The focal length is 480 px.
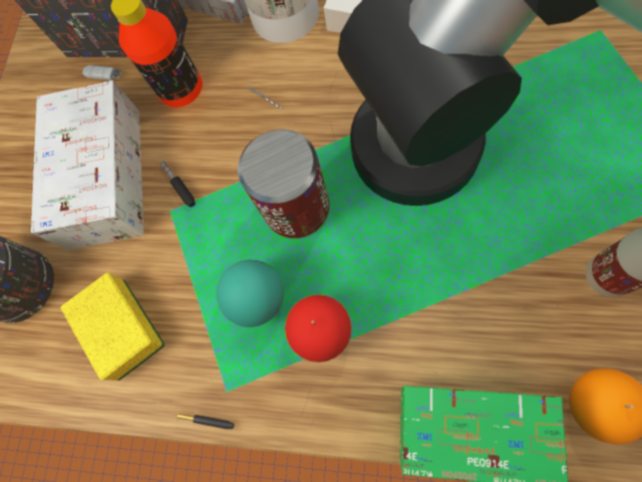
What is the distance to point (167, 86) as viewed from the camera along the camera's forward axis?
1.831 ft

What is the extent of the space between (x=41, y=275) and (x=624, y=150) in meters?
0.638

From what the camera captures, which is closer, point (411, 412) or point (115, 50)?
point (411, 412)

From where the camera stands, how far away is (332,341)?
0.435 meters

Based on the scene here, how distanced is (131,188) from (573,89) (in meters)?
0.507

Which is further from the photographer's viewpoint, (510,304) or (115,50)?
(115,50)

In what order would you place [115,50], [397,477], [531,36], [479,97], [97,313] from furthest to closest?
1. [397,477]
2. [115,50]
3. [531,36]
4. [97,313]
5. [479,97]

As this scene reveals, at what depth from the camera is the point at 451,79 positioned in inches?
13.72

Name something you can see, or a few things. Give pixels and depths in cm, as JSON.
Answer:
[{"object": "box", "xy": [482, 436], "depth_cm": 37.6}, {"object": "can", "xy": [285, 182], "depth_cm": 42.5}, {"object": "ball", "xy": [250, 293], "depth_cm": 44.4}]

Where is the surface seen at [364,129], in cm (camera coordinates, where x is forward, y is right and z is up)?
(51.6, 4.7, 12.0)

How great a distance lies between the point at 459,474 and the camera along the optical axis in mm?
370

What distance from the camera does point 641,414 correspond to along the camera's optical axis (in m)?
0.385

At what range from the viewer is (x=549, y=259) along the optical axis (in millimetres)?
486

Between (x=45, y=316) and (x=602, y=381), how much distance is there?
557mm

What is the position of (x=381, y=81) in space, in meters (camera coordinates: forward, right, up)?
(0.385, 0.049, 0.127)

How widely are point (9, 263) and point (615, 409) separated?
0.563 metres

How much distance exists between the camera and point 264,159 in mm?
435

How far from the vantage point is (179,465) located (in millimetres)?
1243
